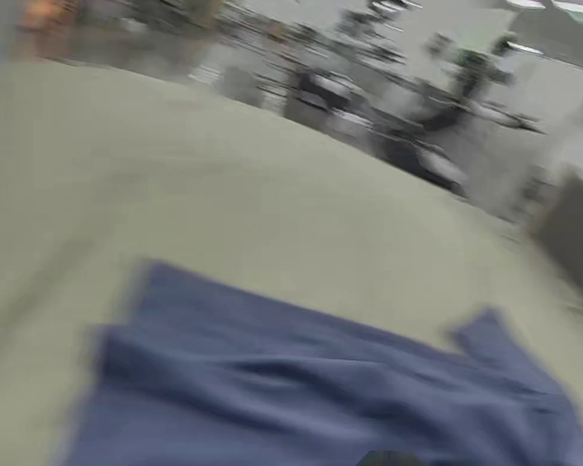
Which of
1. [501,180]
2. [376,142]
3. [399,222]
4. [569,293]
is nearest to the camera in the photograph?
[399,222]

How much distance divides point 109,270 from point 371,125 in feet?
11.63

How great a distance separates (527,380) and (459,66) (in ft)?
8.95

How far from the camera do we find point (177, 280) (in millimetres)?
301

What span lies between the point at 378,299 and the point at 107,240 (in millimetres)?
306

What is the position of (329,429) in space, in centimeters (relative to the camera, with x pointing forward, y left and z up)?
(21.2, -2.1, -13.9)

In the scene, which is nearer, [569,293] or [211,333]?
[211,333]

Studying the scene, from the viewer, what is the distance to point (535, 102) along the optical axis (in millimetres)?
2499

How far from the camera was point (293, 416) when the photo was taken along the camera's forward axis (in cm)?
21.4

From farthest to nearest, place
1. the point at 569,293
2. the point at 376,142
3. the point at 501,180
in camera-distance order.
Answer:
the point at 376,142
the point at 501,180
the point at 569,293

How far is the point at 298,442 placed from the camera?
201 millimetres

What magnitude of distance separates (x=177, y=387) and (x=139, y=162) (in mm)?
351

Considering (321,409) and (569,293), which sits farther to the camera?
(569,293)

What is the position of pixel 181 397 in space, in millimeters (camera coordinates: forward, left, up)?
(207, 81, -105)

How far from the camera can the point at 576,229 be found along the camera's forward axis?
0.93 meters

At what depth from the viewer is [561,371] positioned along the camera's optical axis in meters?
0.40

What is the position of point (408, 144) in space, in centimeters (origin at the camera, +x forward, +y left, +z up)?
(242.1, -83.7, 69.9)

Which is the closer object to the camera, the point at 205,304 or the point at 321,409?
the point at 321,409

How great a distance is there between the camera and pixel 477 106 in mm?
2183

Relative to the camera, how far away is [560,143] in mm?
2094

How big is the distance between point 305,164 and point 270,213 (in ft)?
0.87

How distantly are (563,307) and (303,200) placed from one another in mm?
718

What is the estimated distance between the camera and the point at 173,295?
284 millimetres
